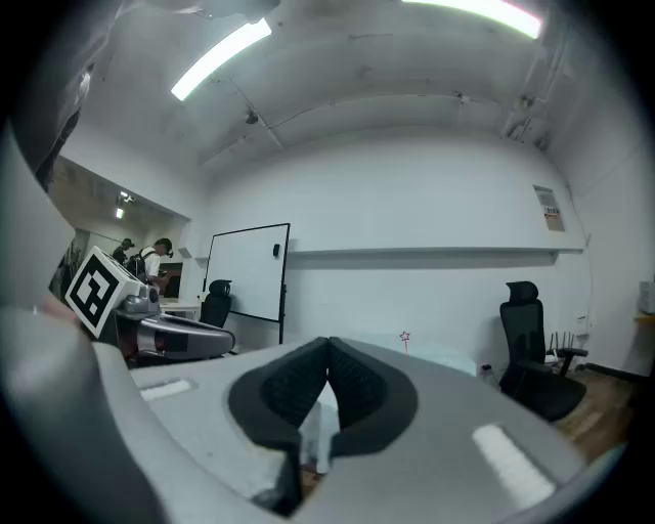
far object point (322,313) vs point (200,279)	Point (200,279)
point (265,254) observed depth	1.41m
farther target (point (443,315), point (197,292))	Point (197,292)
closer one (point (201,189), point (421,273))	Point (421,273)
